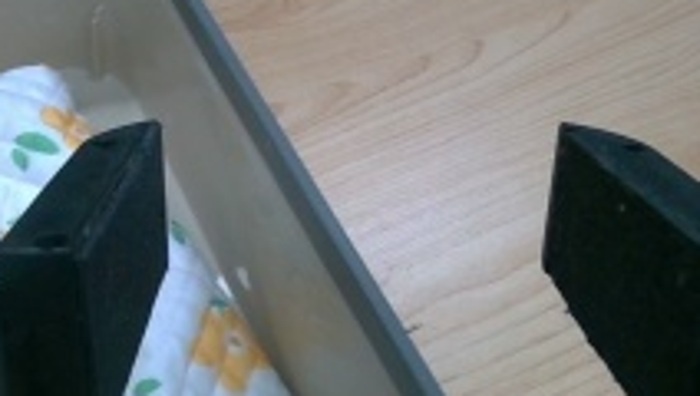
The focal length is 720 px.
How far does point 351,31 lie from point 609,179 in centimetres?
28.0

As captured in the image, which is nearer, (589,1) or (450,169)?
(450,169)

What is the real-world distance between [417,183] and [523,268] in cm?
5.5

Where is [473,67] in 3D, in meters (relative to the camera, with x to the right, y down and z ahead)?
(0.061, -0.065, 0.359)

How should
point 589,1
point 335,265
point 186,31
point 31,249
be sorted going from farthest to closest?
point 589,1, point 186,31, point 335,265, point 31,249

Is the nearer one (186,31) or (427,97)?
(186,31)

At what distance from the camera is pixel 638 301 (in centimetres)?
8.5

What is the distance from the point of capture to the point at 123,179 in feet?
0.27

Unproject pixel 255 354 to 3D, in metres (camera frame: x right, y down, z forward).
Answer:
(-0.030, 0.049, 0.228)

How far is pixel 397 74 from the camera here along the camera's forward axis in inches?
13.62

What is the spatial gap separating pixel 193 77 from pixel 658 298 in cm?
18.2

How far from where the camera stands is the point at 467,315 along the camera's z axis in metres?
0.28

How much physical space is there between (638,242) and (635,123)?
0.30 m

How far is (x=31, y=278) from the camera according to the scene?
0.224ft

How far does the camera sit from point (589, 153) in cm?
9.3

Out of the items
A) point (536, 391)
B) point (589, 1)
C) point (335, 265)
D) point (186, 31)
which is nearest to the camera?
point (335, 265)

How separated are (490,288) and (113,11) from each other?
0.610ft

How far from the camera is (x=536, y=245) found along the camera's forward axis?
308 mm

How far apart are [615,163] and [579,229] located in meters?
0.01

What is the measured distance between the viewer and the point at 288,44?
0.34m

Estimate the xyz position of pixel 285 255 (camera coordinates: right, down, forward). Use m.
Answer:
(-0.019, 0.017, 0.212)

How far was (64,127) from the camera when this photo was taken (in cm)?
23.4

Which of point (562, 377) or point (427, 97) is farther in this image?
point (427, 97)
